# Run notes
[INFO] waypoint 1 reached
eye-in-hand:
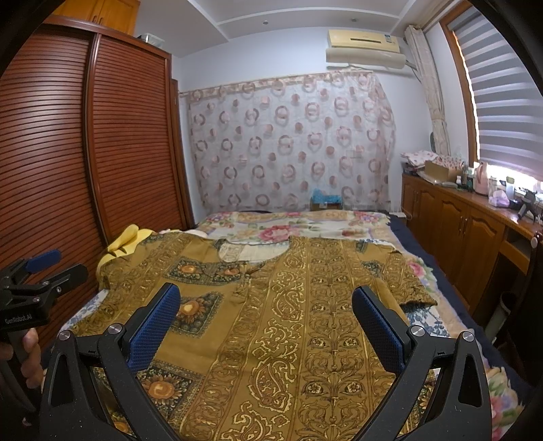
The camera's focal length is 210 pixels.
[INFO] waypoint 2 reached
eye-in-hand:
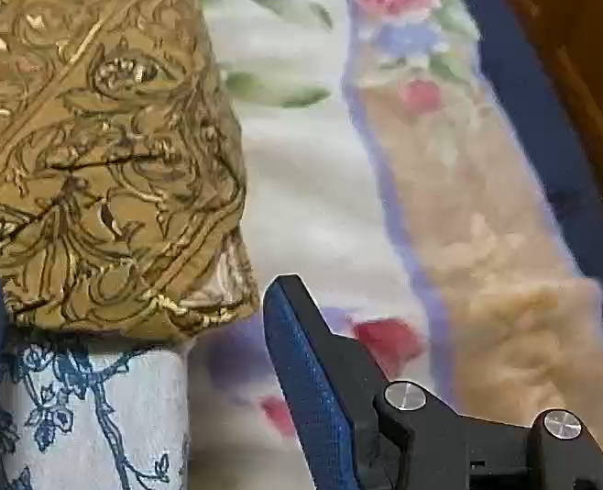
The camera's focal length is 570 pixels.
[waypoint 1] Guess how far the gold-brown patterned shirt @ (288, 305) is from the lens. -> About 31.4 centimetres.
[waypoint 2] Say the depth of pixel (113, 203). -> About 13.6 centimetres.
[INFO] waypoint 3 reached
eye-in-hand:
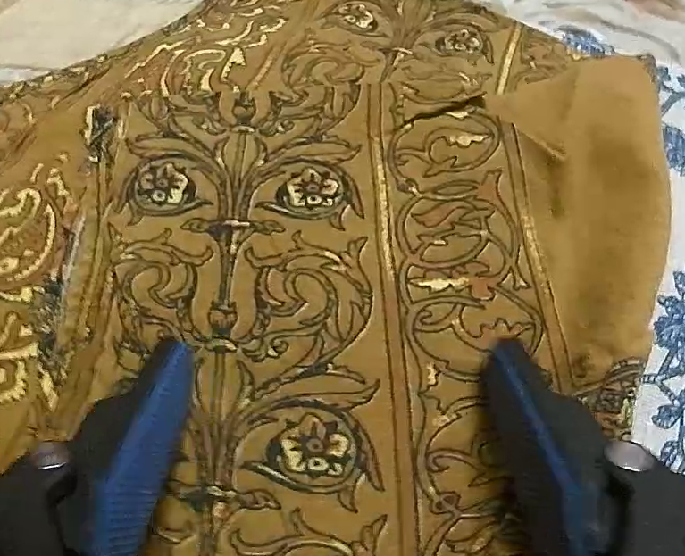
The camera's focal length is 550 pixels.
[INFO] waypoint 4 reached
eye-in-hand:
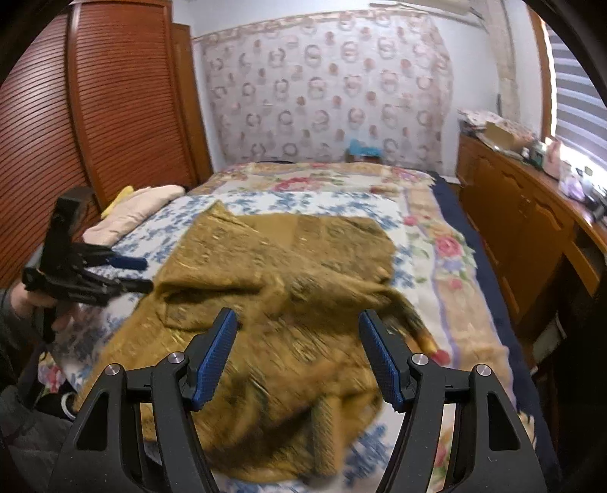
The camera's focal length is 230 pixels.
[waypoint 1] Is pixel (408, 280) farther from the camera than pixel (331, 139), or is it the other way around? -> Pixel (331, 139).
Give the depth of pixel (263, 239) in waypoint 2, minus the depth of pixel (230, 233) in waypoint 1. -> -92.5 centimetres.
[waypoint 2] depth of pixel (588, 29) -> About 106.0 centimetres.
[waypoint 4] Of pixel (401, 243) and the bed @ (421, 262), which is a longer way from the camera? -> The bed @ (421, 262).
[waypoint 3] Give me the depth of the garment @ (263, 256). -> About 14.0 centimetres.
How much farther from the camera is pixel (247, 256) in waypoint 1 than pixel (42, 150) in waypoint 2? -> 34.4 centimetres.
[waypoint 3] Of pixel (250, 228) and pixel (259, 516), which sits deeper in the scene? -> Pixel (250, 228).
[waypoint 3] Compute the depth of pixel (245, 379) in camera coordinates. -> About 12.2 centimetres.
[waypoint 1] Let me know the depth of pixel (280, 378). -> About 19.3 centimetres.
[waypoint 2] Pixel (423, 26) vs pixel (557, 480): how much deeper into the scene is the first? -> About 53.9 centimetres.
